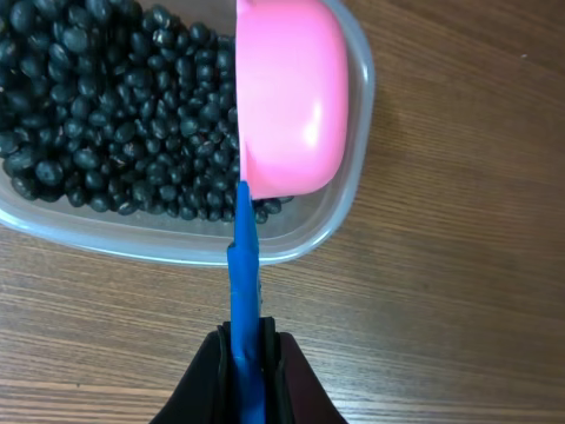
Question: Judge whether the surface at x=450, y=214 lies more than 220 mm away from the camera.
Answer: yes

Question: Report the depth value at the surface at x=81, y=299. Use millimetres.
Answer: about 208 mm

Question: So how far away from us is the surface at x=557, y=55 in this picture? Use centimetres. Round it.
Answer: about 28 cm

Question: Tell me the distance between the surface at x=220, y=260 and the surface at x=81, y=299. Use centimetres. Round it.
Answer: about 11 cm

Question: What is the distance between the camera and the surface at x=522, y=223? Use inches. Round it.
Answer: about 11 in

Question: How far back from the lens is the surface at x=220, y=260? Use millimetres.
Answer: about 156 mm

